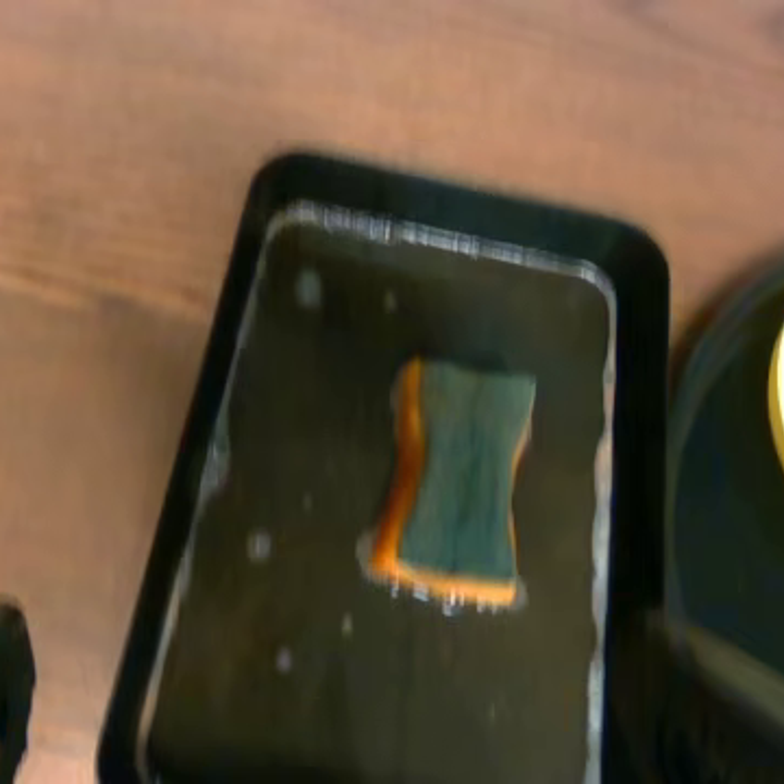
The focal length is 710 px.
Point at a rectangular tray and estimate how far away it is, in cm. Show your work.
Pixel: (303, 678)
Edge pixels: (178, 463), (660, 546)
Apparent size = √((660 - 178)² + (546 - 463)²) = 489 px
Real size ≈ 19.9 cm
Distance = focal length · real size / apparent size = 710 · 19.9 / 489 = 28.9 cm
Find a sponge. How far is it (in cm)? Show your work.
Pixel: (443, 541)
Edge pixels: (439, 599), (474, 371)
Apparent size = √((474 - 439)² + (599 - 371)²) = 231 px
Real size ≈ 9.4 cm
Distance = focal length · real size / apparent size = 710 · 9.4 / 231 = 28.9 cm
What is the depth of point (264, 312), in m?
0.320
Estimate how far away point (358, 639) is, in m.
0.278
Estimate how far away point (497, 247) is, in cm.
33.8
